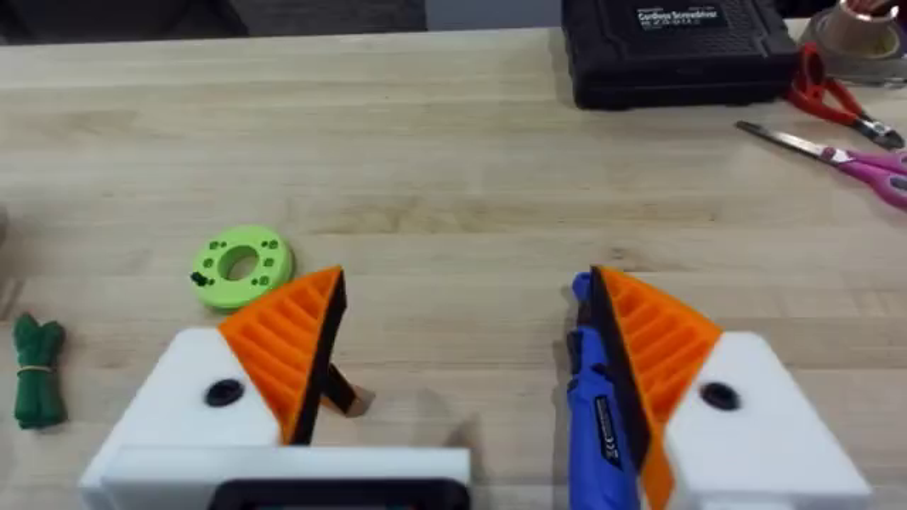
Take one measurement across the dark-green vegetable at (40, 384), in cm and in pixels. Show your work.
Real span: about 9.4 cm
Opposite edges: (39, 322), (41, 428)
Apparent span = sqrt((41 - 39)^2 + (428 - 322)^2) = 106 px
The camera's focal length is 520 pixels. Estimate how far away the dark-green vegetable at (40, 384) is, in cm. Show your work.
Distance from the camera = focal length * real span / apparent span = 520 * 9.4 / 106 = 46.1 cm
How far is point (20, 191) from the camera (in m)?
0.566
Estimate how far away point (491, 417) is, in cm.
41.5
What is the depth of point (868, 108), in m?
0.558
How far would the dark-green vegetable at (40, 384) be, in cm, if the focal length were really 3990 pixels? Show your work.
Distance from the camera = focal length * real span / apparent span = 3990 * 9.4 / 106 = 353.8 cm
